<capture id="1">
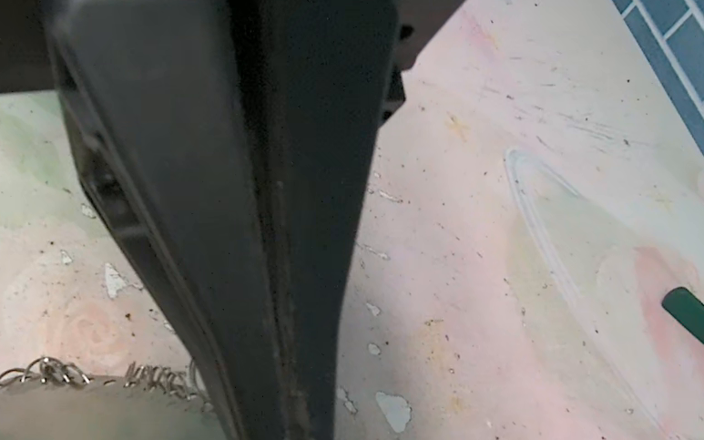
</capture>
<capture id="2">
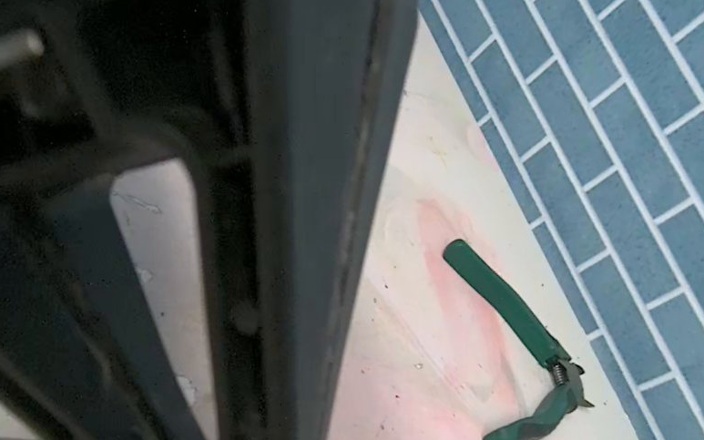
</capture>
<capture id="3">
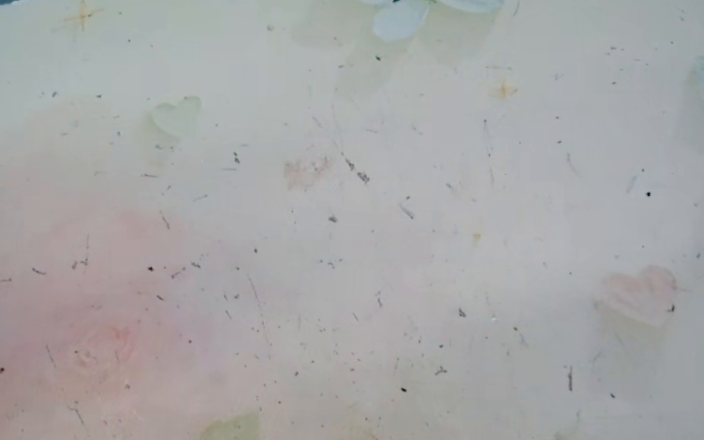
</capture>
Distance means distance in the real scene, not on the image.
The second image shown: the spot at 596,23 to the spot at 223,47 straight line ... 26.1 inches.
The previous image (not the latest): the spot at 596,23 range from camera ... 25.4 inches.
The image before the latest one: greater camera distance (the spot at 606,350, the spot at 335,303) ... The spot at 606,350.
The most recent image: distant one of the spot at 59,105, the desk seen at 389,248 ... The spot at 59,105.
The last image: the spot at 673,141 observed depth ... 14.4 inches.
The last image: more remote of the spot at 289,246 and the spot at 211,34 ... The spot at 211,34.
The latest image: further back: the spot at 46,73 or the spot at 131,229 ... The spot at 46,73.
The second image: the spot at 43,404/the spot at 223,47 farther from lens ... The spot at 43,404.
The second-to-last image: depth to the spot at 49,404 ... 2.8 inches.
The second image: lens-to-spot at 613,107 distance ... 24.8 inches.
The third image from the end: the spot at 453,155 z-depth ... 17.5 inches.
